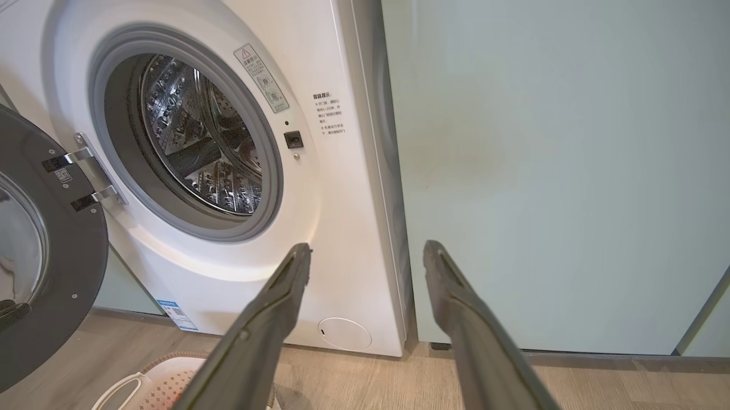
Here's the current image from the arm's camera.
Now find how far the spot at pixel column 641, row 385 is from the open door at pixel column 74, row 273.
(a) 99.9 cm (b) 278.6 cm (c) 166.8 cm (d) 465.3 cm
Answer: (a) 99.9 cm
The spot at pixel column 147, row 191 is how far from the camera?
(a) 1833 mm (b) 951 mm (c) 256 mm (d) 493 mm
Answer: (d) 493 mm
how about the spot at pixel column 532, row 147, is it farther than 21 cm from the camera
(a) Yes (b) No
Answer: (a) Yes
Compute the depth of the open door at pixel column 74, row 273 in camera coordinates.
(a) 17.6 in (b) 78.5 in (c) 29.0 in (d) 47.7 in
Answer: (a) 17.6 in
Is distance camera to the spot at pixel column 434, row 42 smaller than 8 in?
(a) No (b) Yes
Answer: (a) No
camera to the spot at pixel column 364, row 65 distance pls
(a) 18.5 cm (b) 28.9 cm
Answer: (b) 28.9 cm
